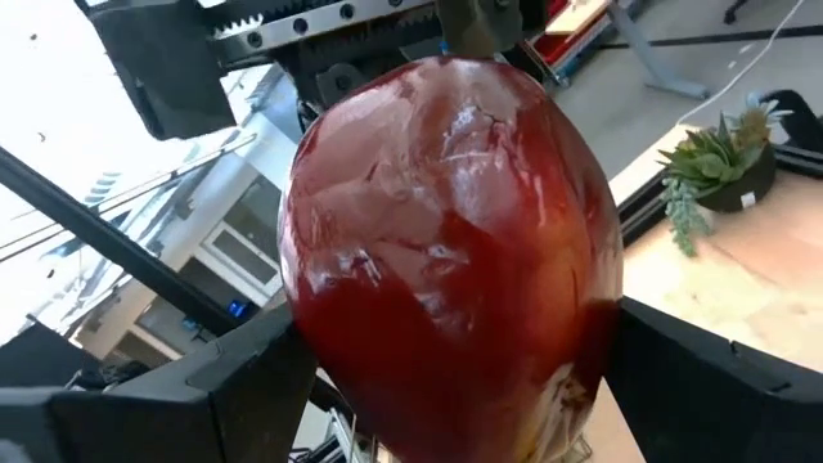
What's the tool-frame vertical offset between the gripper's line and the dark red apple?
0.030 metres up in the wrist view.
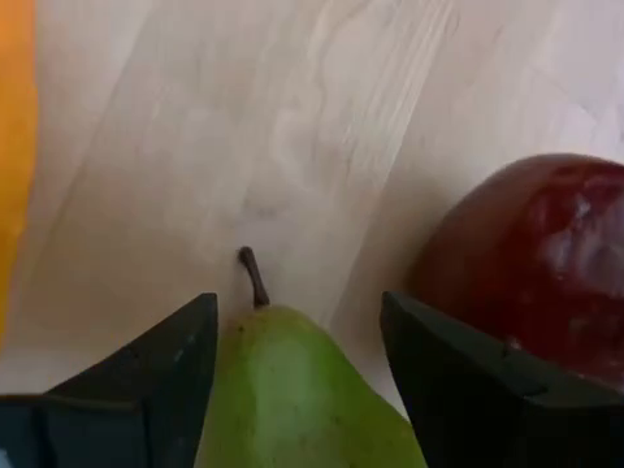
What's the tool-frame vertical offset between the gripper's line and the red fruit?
0.013 metres up in the wrist view.
